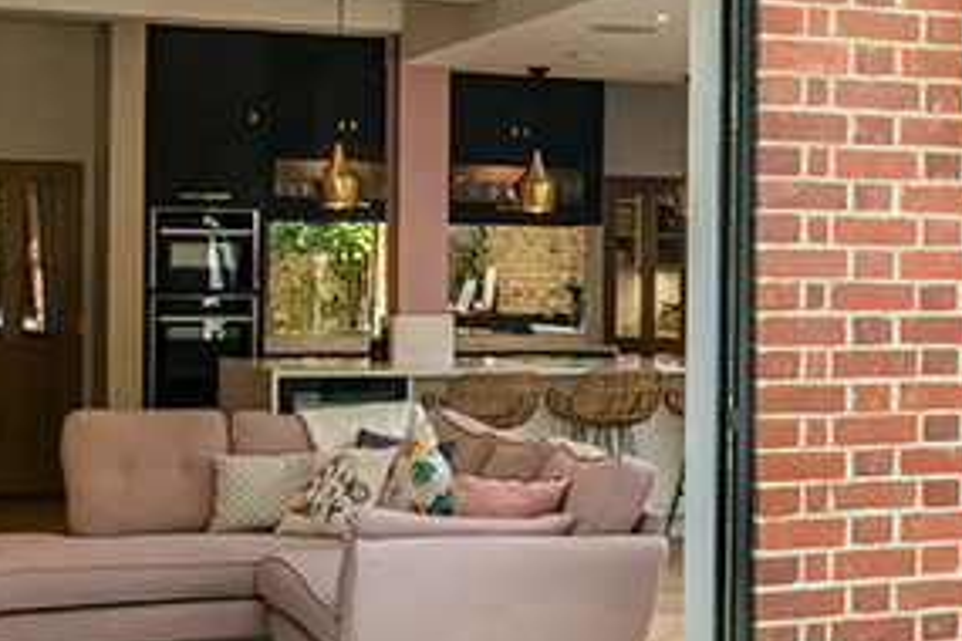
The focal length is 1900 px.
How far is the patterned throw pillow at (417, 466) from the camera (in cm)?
661.3
